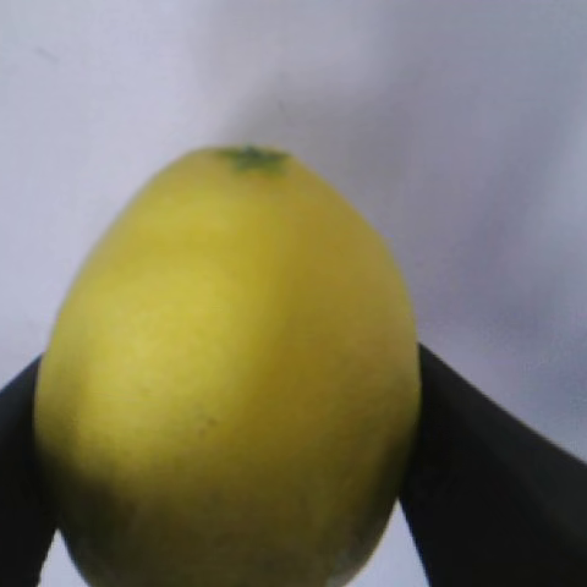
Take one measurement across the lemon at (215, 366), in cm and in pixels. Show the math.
Real size ≈ 5.8 cm
Endpoints: (40, 366), (417, 366)
Size in the image = 417 - 40 = 377 px
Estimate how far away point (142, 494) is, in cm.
7.6
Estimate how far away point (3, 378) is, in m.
0.187
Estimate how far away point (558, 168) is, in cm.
14.1
